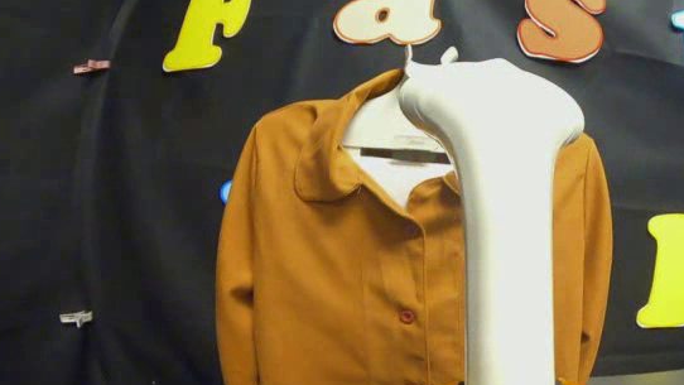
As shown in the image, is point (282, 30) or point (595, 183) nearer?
point (595, 183)

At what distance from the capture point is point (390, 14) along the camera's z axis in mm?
840

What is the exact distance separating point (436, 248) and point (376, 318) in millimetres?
106

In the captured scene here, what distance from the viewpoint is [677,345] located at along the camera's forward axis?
0.682m

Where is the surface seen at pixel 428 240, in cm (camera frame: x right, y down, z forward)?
(8.4, 5.4, 40.0)

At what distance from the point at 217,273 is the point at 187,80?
662 mm

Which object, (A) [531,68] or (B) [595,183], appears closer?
(B) [595,183]

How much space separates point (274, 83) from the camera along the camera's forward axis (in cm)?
88.6

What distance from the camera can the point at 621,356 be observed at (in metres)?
0.719

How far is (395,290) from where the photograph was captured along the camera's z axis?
1.328 feet

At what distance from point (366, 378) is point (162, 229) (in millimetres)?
698

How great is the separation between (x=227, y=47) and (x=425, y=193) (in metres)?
0.744

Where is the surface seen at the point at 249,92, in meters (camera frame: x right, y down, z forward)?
(-0.223, -0.246, 0.894)

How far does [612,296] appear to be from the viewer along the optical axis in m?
0.728

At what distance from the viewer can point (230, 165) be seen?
891 millimetres

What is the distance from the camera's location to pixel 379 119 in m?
0.445

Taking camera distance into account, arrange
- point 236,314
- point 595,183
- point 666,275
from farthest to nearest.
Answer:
point 666,275, point 236,314, point 595,183

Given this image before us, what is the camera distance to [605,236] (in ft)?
1.187

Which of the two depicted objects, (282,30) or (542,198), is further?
(282,30)

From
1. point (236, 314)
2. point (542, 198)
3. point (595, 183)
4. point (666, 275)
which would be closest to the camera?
point (542, 198)

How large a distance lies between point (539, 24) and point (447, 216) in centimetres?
66.0

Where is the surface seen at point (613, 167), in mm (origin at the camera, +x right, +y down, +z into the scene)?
(560, -67, 726)

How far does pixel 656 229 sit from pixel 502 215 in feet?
2.798
